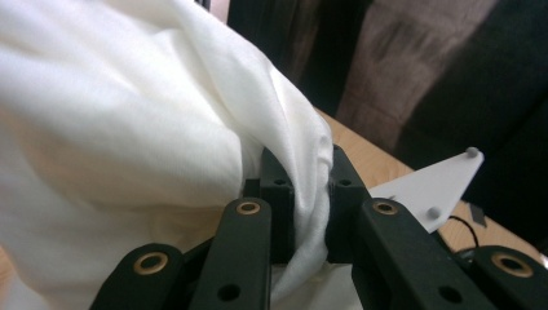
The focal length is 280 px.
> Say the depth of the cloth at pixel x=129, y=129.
96 mm
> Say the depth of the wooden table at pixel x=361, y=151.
501 mm
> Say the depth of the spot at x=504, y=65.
969 mm
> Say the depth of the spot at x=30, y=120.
91 mm
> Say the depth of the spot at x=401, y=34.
1157 mm
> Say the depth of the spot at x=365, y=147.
514 mm
